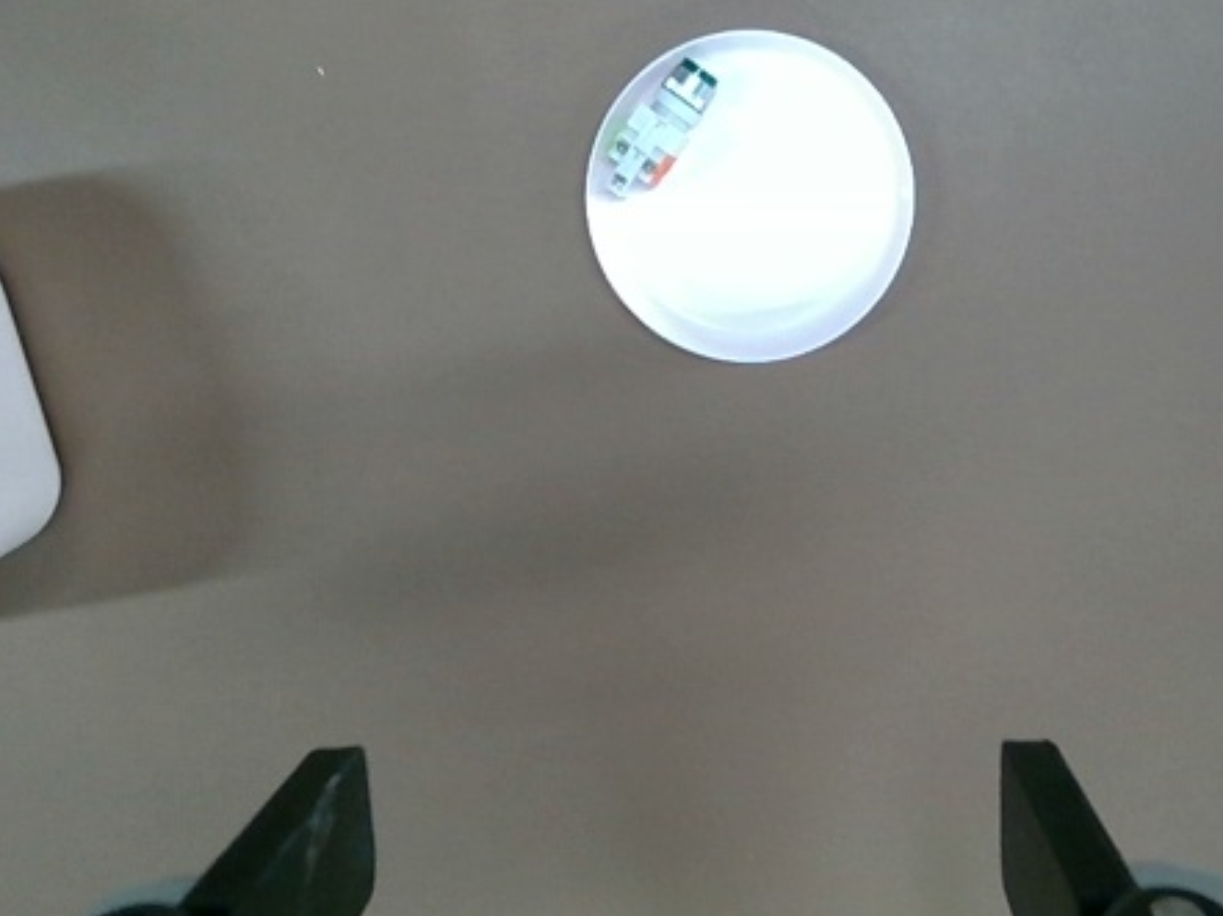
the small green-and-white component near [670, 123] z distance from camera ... 22.9 inches
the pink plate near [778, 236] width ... 7.3 inches
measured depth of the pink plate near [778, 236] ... 24.4 inches
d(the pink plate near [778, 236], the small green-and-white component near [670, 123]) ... 3.6 inches
